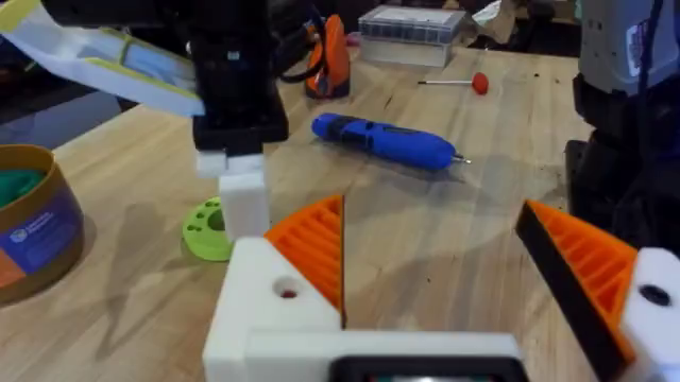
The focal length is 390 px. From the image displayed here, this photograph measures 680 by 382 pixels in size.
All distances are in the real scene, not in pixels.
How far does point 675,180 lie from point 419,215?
0.757ft

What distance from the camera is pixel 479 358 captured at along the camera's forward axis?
9.7 cm

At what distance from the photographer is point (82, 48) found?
23.7cm

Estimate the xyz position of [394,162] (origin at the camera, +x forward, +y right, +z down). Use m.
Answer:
(0.521, 0.078, -0.043)

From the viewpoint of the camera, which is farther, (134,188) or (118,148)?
(118,148)

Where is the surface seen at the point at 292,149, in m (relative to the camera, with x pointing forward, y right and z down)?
(0.557, -0.064, -0.066)

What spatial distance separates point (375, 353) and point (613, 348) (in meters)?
0.091

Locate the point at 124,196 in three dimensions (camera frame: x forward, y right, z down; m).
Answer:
(0.478, -0.262, 0.002)

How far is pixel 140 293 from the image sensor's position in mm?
360

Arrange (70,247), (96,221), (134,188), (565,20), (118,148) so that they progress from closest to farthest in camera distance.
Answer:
(70,247)
(96,221)
(134,188)
(118,148)
(565,20)

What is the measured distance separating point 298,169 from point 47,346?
0.314 m

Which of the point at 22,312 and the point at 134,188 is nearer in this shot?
the point at 22,312

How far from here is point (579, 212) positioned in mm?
410

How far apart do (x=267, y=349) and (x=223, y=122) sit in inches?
7.62

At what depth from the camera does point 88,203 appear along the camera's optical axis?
47.1 centimetres

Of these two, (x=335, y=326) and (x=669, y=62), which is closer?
(x=335, y=326)

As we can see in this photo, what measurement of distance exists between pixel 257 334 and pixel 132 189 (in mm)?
451

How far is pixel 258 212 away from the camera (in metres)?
0.271

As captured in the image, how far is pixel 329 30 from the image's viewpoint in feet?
2.270

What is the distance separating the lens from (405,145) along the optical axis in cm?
48.9

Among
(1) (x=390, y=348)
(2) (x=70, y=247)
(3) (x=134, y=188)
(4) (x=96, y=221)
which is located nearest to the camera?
(1) (x=390, y=348)

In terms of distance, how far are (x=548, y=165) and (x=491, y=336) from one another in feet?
1.555

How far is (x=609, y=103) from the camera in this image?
1.158 ft
